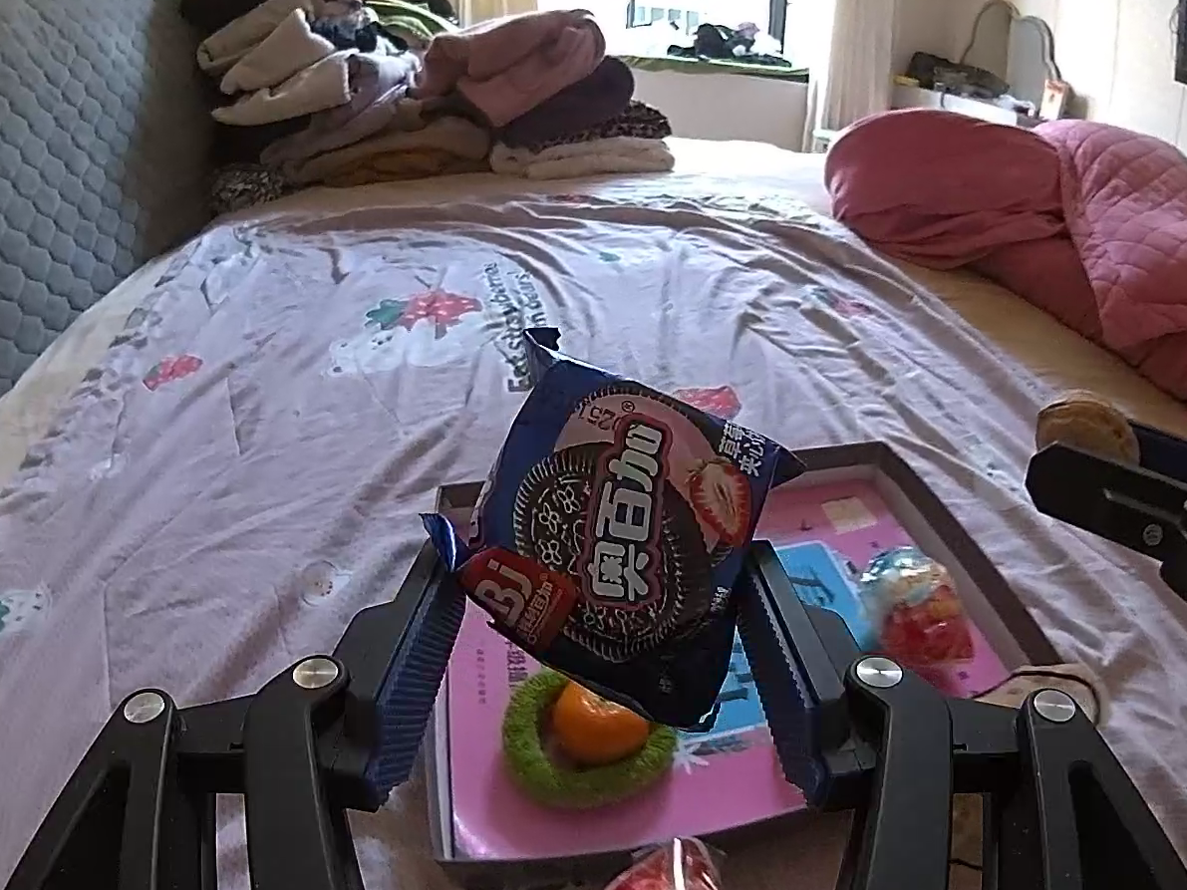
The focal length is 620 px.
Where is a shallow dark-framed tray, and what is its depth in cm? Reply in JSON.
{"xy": [962, 537], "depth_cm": 31.8}
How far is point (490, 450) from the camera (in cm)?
42.7
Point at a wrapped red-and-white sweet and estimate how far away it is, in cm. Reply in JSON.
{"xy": [918, 602], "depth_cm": 25.5}
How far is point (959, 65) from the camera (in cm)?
253.6
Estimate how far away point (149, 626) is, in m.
0.26
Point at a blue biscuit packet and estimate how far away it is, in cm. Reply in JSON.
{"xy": [630, 542], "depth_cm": 10.6}
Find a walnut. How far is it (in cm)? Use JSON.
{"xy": [1088, 424], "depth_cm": 11.9}
